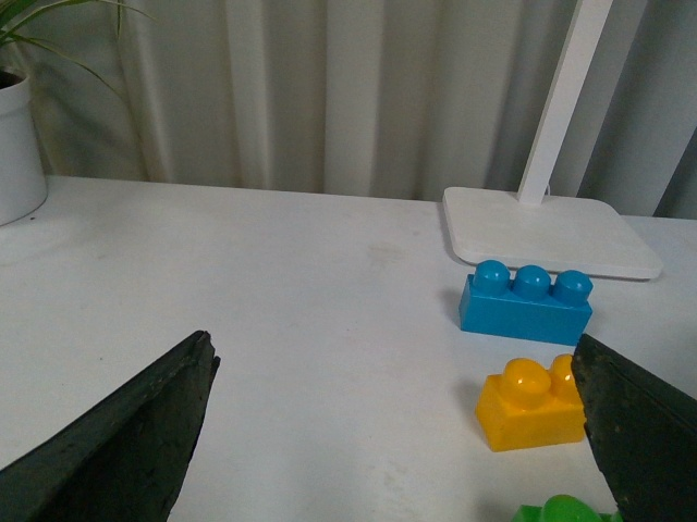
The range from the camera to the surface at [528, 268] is 35.2 cm.
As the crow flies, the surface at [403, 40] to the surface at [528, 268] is 35.0 cm.
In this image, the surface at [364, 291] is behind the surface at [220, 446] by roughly 14.3 cm.
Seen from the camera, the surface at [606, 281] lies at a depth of 45.0 cm.
